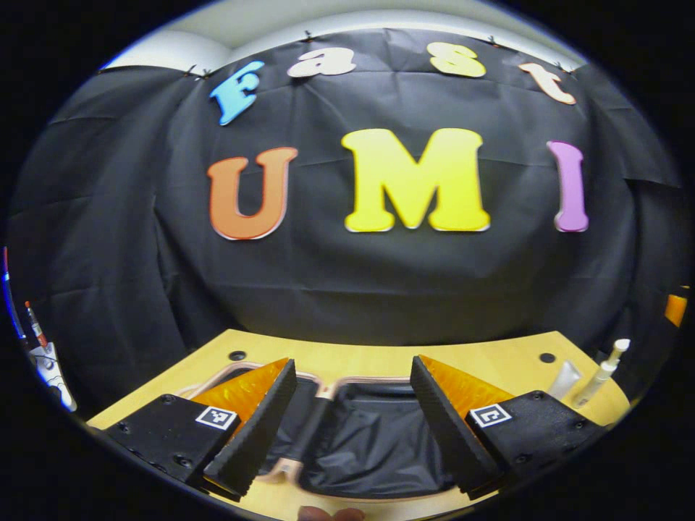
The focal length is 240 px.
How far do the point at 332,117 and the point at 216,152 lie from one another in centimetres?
42.7

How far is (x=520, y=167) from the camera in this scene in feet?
1.445

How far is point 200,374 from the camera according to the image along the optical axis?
1.334 ft

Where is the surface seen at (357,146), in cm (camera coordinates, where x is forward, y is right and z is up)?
(53.0, 2.2, 33.3)

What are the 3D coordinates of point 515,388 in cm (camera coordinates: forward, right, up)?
(32.2, 35.4, -31.1)

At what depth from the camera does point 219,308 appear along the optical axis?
2.275 feet

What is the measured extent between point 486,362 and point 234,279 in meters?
0.753

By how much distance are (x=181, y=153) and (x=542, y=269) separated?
1246 mm

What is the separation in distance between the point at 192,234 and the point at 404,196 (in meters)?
0.678

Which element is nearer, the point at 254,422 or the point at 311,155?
the point at 254,422

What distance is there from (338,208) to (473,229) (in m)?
0.337

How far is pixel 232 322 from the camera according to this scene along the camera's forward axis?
0.690 metres

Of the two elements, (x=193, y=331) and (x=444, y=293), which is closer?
(x=444, y=293)

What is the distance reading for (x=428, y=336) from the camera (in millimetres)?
561

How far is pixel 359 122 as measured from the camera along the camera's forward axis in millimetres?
520

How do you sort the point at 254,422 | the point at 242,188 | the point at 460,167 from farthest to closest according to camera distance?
the point at 242,188 → the point at 460,167 → the point at 254,422

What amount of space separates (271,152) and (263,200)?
0.170 meters

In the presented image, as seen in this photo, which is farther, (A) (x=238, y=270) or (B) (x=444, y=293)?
(A) (x=238, y=270)

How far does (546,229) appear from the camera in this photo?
1.460 feet

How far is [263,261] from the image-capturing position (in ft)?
2.050

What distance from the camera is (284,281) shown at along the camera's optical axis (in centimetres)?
61.8

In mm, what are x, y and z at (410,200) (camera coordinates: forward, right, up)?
(518, 149, 162)

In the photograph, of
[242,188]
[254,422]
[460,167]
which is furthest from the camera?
[242,188]
